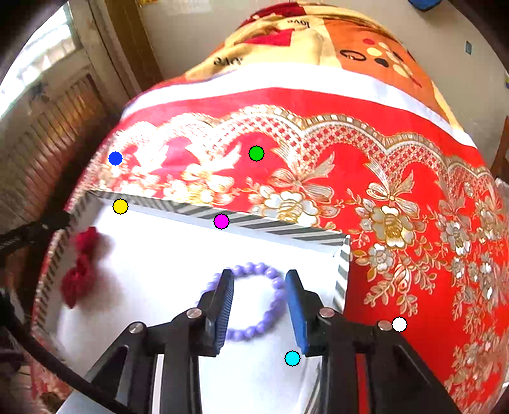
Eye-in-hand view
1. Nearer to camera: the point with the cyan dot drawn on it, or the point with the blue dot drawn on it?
point with the cyan dot drawn on it
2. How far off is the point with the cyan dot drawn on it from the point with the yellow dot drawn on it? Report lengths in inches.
9.8
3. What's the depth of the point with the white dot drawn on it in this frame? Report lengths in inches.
4.6
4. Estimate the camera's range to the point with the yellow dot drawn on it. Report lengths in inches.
8.1
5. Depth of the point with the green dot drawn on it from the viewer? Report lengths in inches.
8.3
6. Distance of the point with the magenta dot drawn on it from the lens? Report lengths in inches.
6.4
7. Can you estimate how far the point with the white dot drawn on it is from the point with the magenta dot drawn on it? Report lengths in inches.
7.1
